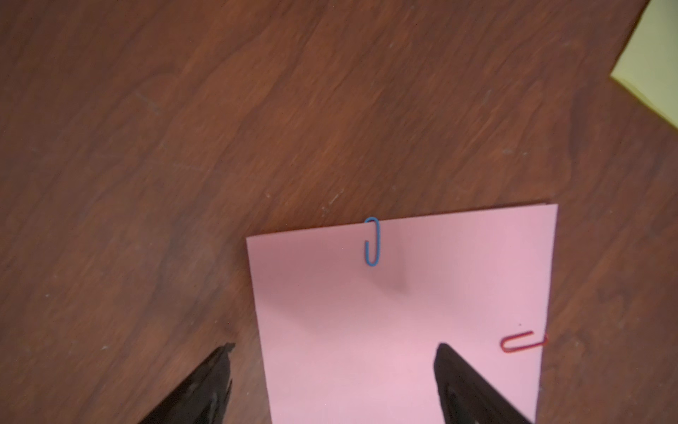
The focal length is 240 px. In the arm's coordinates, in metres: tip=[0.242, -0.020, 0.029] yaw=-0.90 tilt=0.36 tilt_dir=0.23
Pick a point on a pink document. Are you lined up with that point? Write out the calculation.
Pink document: at (356, 323)
Where the gripper would land: (327, 323)
Offset right in the image ≈ 0.014 m
Offset up in the image ≈ -0.001 m
Image right, in the arm's axes = (cos(yaw), sin(yaw)) = (cos(-0.90), sin(-0.90)) = (0.622, -0.783)
Image up, in the arm's axes = (-sin(yaw), cos(yaw)) = (0.783, 0.622)
Move = offset right × image right + offset up × image up = 0.014 × (0.622, -0.783) + (-0.001) × (0.783, 0.622) = (0.008, -0.012) m
Target = tip + move = (0.242, -0.020) + (0.008, -0.012) = (0.250, -0.032) m
Length of the move = √(0.008² + (-0.012)²) = 0.014 m
Lined up (within 0.02 m)? 0.014 < 0.02, so yes
